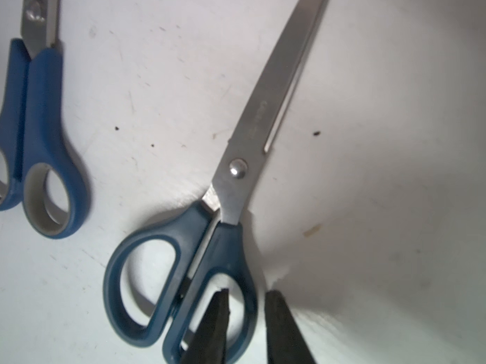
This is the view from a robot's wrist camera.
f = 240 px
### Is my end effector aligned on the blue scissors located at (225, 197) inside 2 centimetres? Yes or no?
No

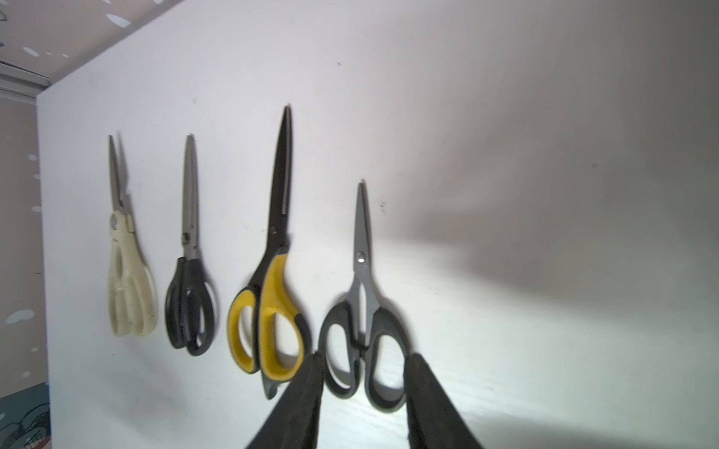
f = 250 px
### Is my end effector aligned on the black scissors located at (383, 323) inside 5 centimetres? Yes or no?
Yes

